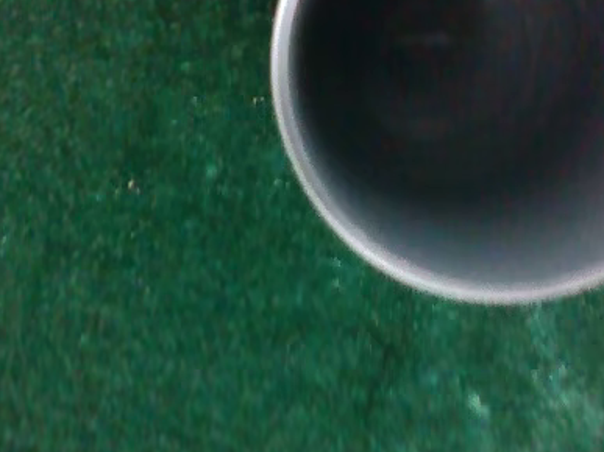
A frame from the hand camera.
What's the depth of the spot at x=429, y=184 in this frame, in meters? 0.234 meters
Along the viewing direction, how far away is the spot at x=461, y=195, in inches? 8.7 inches
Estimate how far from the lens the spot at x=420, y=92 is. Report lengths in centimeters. 24.1 centimeters
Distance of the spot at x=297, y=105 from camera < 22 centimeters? yes
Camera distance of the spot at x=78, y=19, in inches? 9.4 inches
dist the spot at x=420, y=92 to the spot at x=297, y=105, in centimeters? 10.4 centimeters
